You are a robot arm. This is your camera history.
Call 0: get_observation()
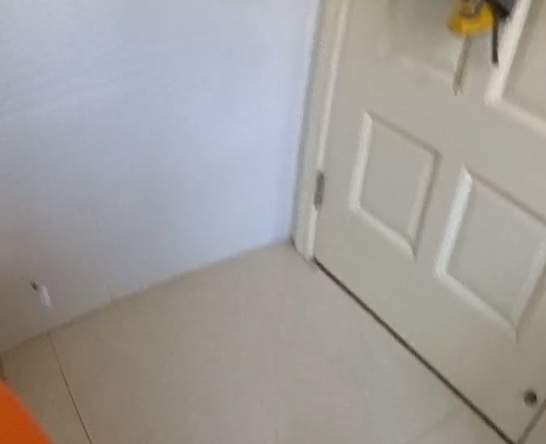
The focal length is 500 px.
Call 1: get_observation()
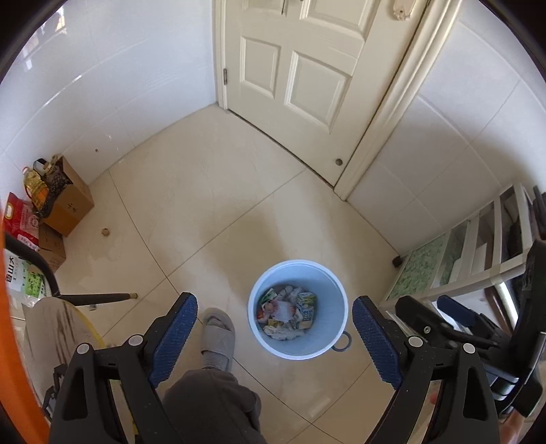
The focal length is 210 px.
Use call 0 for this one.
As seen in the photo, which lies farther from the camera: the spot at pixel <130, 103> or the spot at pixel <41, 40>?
the spot at pixel <130, 103>
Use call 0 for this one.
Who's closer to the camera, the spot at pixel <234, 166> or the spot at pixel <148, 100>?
the spot at pixel <148, 100>
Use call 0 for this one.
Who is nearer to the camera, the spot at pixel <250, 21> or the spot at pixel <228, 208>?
the spot at pixel <250, 21>
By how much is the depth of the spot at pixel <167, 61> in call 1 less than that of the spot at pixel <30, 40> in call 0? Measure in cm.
22.9 cm
